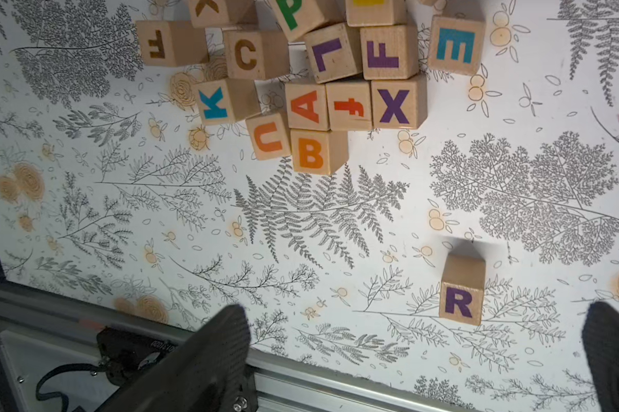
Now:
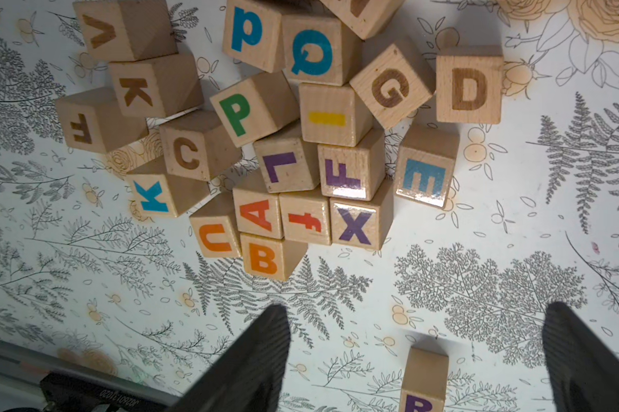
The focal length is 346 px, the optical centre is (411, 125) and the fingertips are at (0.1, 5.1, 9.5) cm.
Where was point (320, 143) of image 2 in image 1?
[362, 26]
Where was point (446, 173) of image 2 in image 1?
[476, 44]
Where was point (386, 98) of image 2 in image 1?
out of view
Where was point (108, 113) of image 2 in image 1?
[180, 29]
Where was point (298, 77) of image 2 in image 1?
out of view
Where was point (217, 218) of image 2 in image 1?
[270, 117]
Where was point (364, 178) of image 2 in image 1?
[402, 55]
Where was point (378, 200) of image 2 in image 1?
[415, 80]
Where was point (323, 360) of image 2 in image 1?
[364, 280]
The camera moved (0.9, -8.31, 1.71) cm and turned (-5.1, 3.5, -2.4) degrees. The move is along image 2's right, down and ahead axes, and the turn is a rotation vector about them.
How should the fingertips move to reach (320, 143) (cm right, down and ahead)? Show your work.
Same point in image 1: (362, 26)
Lens distortion: small
With the camera's turn undone = (362, 26) rotated by (5.1, -3.5, 2.4) degrees = (343, -12)
Shift in y = -12 − 143 = -155 px
Pixels from centre = -12 − 125 = -137 px
Depth = (focal length × move down − pixels from centre × move ahead) / shift = (346 × (-8.31) − (-137) × 1.71) / (-155) = (-2875.26 − (-234.27)) / (-155) = -2640.99 / (-155) = 17.0 cm
Right of the camera = (x − centre x) × depth / focal length = (320 − 411) × 17.0 / 346 = -4.5 cm
Down from the camera = (y − centre y) × depth / focal length = (143 − 125) × 17.0 / 346 = 0.9 cm
From the fingertips = (right, down, depth) − fingertips = (-4.5, 0.9, 17.0) − (0.1, 5.1, 9.5) = (-4.6, -4.2, 7.5) cm
Is that point where the fingertips would close? no
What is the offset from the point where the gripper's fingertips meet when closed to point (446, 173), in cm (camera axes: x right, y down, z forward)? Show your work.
Same point in image 1: (476, 44)
Lens distortion: small
With the camera's turn undone = (476, 44) rotated by (5.1, -3.5, 2.4) degrees = (460, 14)
Shift in y = 14 − 173 = -159 px
Pixels from centre = 14 − 125 = -111 px
Depth = (focal length × move down − pixels from centre × move ahead) / shift = (346 × (-8.31) − (-111) × 1.71) / (-159) = (-2875.26 − (-189.81)) / (-159) = -2685.45 / (-159) = 16.9 cm
Right of the camera = (x − centre x) × depth / focal length = (446 − 411) × 16.9 / 346 = 1.7 cm
Down from the camera = (y − centre y) × depth / focal length = (173 − 125) × 16.9 / 346 = 2.3 cm
From the fingertips = (right, down, depth) − fingertips = (1.7, 2.3, 16.9) − (0.1, 5.1, 9.5) = (1.6, -2.8, 7.4) cm
Is that point where the fingertips would close? no
